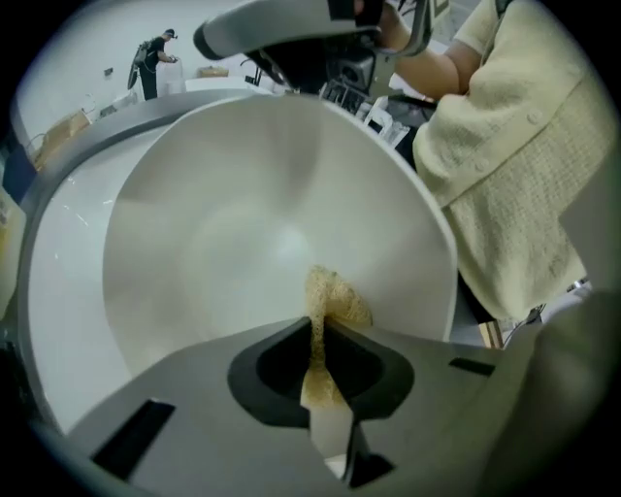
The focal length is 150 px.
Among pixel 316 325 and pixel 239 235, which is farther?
pixel 239 235

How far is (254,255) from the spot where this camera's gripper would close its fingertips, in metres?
0.10

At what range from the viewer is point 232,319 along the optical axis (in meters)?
0.15

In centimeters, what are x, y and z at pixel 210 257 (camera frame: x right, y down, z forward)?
(-12.8, 1.3, 16.0)

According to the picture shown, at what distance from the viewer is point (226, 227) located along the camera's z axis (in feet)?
0.53

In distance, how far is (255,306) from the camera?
0.511 ft

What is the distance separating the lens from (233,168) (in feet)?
0.46

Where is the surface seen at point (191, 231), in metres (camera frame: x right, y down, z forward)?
(-0.153, -0.020, 0.154)

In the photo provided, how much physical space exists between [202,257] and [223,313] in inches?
2.91

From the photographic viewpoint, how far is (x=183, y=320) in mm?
139

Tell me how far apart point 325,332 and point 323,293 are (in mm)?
29

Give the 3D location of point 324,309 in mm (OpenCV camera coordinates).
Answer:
(9, 47, 106)

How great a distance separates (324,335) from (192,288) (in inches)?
6.72

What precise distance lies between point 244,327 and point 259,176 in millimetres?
174

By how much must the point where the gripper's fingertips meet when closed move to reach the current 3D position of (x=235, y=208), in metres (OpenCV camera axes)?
(-0.099, -0.099, 0.048)

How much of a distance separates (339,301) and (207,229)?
0.565 ft

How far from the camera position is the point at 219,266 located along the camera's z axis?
0.16 meters

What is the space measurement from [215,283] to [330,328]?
14.8 cm

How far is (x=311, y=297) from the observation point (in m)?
0.11

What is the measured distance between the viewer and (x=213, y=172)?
137 mm

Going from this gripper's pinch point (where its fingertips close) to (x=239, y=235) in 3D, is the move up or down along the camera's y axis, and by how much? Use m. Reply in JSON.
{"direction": "up", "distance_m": 0.067}

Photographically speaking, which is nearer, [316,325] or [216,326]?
[316,325]

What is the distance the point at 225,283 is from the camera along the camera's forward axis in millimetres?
159

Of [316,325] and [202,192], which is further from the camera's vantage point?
[202,192]
